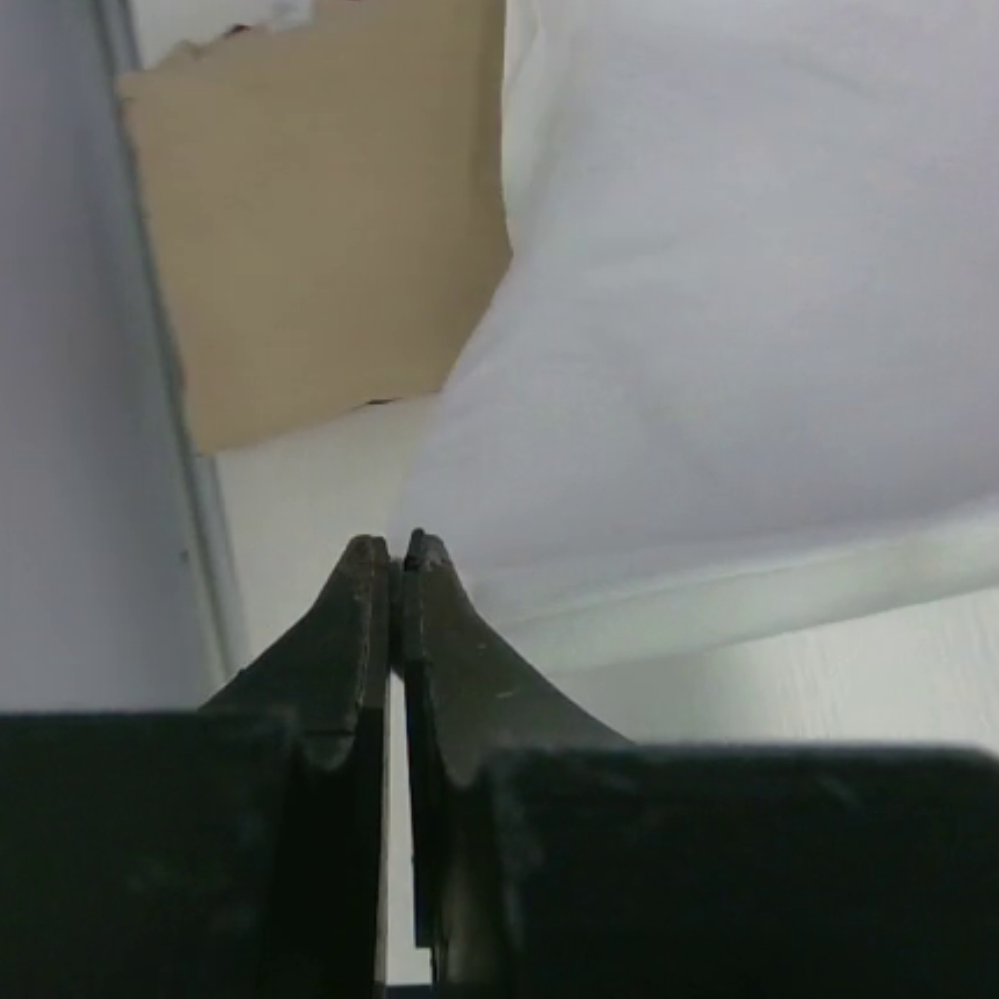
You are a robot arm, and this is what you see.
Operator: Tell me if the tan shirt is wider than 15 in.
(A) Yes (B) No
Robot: B
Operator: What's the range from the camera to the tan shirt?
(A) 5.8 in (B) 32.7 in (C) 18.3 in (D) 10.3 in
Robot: C
